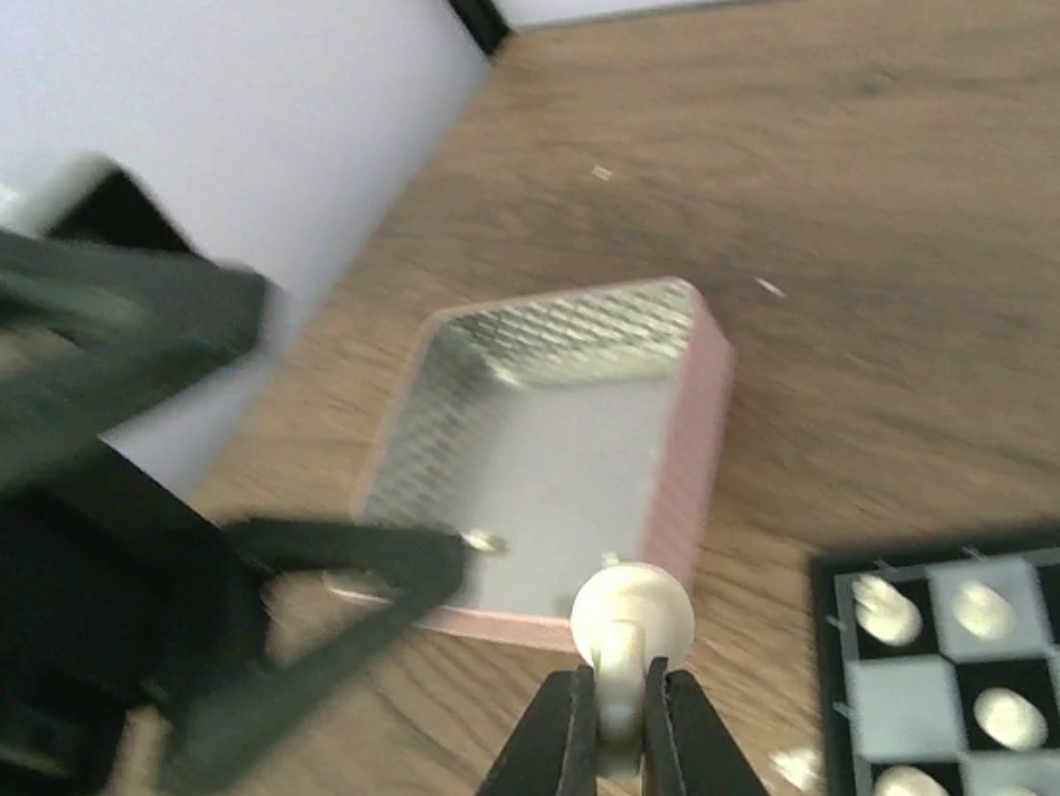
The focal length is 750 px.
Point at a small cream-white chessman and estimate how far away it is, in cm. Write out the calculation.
Position in the image: (889, 615)
Endpoints: (853, 589), (916, 636)
Apparent span = sqrt((916 - 853)**2 + (636 - 589)**2) = 79 px
Real span ~ 2.7 cm
Distance = focal length * real span / apparent span = 750 * 2.7 / 79 = 25.6 cm
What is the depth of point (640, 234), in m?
0.47
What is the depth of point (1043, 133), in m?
0.36
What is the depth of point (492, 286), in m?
0.52
